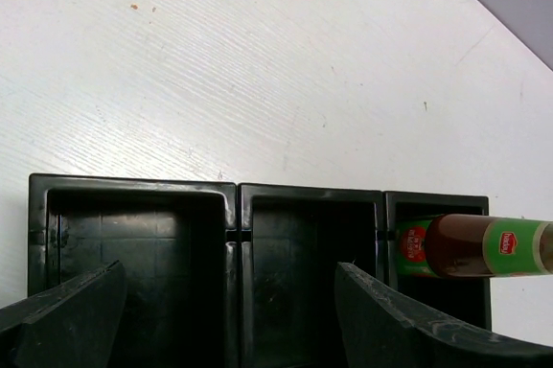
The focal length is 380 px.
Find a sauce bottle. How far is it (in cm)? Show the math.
Position in the image: (452, 244)
Endpoints: (475, 216), (475, 277)
Size in pixels = 277 - 216 = 61 px
Physical size ≈ 4.4 cm
Distance = focal length × physical size / size in pixels = 380 × 4.4 / 61 = 27.4 cm
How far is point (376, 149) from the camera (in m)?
0.386
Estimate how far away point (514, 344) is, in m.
0.069
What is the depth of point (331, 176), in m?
0.364
